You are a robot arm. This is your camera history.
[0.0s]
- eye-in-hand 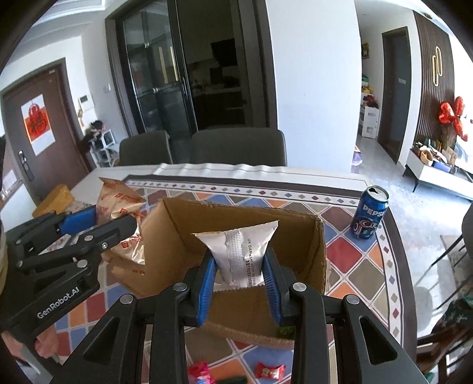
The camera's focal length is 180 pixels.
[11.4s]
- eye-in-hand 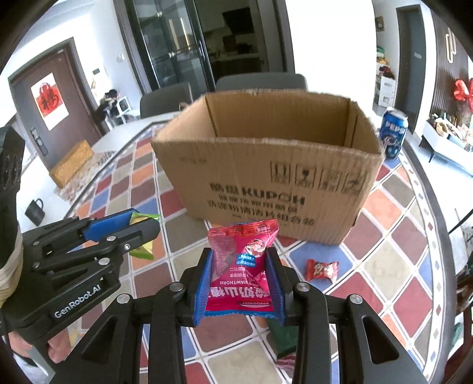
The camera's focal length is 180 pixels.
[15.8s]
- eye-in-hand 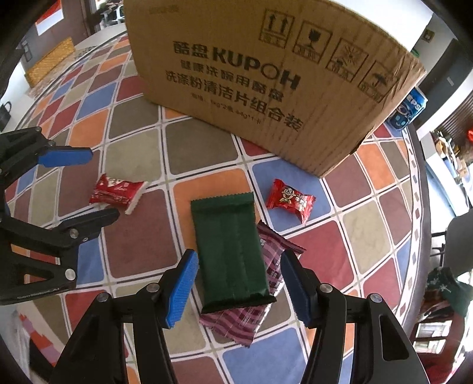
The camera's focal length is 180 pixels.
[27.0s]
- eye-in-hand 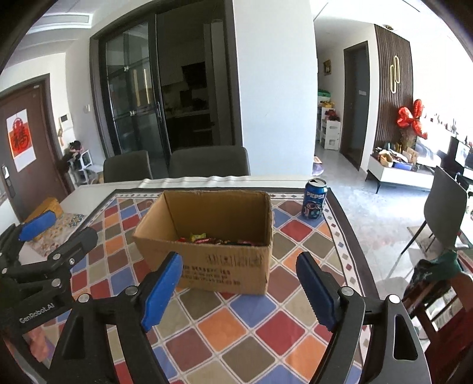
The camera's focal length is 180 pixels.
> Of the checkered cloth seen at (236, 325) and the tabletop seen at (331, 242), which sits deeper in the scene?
It's the tabletop.
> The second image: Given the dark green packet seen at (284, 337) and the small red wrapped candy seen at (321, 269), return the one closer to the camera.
It's the dark green packet.
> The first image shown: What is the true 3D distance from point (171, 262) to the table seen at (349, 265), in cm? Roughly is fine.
I'd say 33 cm.
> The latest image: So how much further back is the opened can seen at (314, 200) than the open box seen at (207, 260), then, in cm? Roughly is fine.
19 cm behind.
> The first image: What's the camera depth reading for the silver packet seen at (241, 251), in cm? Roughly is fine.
11 cm.
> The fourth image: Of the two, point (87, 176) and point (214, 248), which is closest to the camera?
That's point (214, 248).
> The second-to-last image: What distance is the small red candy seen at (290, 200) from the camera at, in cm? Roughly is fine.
Approximately 15 cm.
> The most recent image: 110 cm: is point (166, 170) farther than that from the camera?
Yes.
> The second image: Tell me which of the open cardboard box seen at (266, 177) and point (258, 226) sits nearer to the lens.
Point (258, 226), I think.
